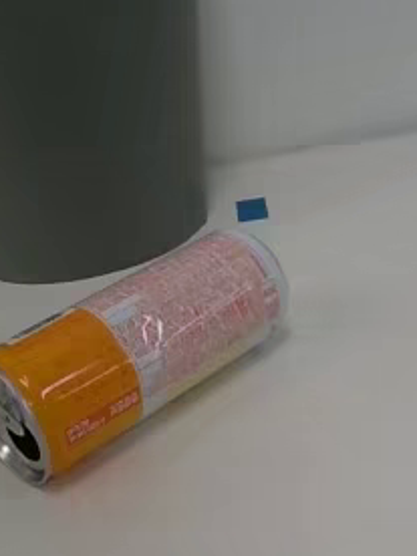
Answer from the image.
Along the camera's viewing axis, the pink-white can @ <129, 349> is 11 inches out.
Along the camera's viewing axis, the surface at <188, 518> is 10 inches out.
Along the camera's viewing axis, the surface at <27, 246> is 18 inches out.
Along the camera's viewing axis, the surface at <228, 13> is 23 inches out.
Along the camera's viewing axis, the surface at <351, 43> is 23 inches out.
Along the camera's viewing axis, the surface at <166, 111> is 18 inches out.
